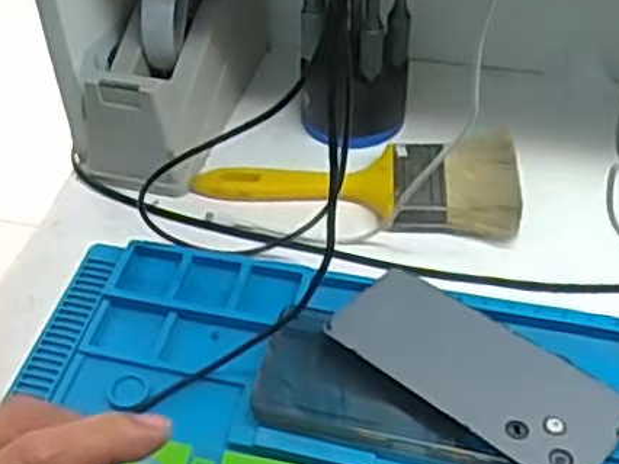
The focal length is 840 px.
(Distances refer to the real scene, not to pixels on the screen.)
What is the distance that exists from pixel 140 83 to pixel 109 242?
0.109m

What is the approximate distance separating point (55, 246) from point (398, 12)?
284 millimetres

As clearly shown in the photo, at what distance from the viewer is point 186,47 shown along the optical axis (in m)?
0.609

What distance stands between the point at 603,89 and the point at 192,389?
40.6 cm

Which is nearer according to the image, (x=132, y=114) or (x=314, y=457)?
(x=314, y=457)

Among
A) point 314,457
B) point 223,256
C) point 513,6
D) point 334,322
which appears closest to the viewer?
point 314,457

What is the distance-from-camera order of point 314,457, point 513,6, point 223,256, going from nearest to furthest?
point 314,457
point 223,256
point 513,6

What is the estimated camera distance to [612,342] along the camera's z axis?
1.640 ft

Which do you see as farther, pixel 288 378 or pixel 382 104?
pixel 382 104

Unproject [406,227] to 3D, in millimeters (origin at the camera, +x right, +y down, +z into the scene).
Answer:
(63, -3, 565)

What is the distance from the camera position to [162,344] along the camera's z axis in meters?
0.504

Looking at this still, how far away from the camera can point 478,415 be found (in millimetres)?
442

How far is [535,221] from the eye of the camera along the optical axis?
22.48 inches

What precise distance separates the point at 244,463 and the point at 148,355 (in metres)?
0.097

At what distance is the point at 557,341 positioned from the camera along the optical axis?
502 mm

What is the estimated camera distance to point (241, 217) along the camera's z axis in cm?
58.1

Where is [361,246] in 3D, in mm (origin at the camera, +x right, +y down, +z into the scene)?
(34, 10, 559)

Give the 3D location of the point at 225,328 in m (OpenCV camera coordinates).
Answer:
(-0.051, 0.059, 0.513)

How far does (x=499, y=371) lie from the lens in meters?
0.463

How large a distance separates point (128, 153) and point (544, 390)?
318 mm

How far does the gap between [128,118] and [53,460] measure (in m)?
0.339

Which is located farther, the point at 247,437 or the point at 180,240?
the point at 180,240

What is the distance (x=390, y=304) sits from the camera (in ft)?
1.638
